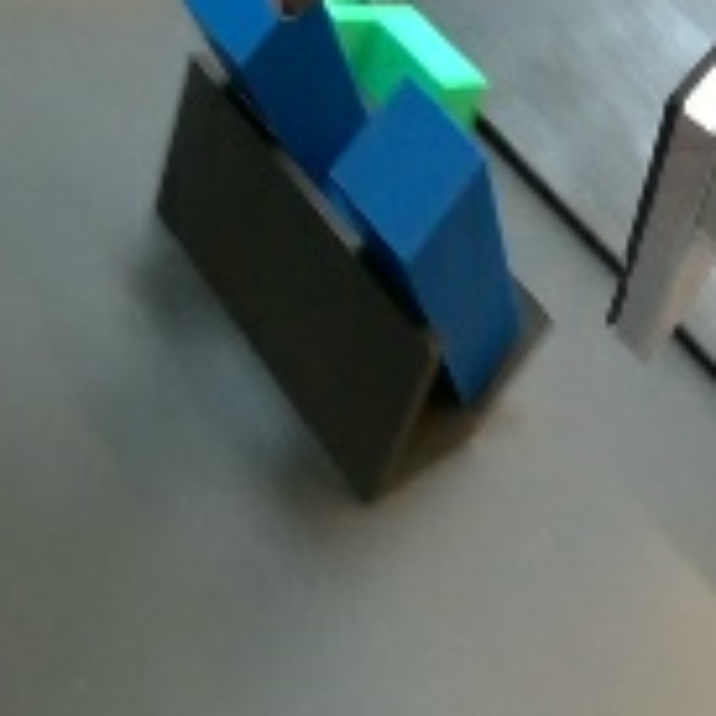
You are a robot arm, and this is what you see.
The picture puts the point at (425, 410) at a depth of 28.6 centimeters.
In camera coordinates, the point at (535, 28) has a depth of 48.0 centimeters.
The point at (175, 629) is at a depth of 20.4 centimeters.
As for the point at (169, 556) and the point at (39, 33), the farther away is the point at (39, 33).
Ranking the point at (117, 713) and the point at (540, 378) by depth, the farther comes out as the point at (540, 378).
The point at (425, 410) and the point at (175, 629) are 11.2 centimeters apart.
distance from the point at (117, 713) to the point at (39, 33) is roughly 23.6 centimeters
